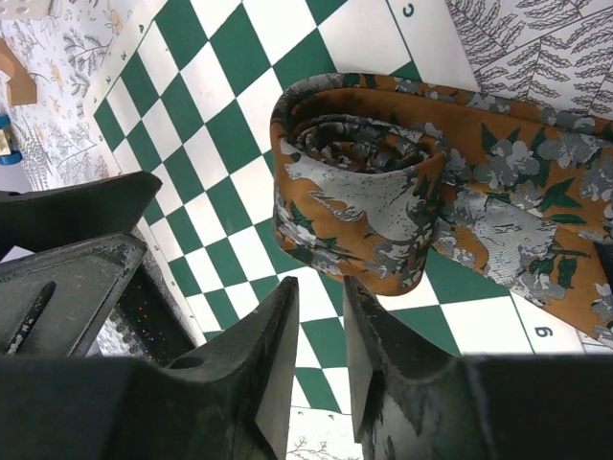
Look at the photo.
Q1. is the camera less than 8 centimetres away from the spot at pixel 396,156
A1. no

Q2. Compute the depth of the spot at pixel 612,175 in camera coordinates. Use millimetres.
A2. 129 millimetres

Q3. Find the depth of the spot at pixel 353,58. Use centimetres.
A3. 19.0 centimetres

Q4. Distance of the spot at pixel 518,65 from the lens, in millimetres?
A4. 148 millimetres

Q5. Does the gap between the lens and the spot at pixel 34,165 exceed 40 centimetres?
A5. yes

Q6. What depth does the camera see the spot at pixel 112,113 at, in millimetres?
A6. 356 millimetres

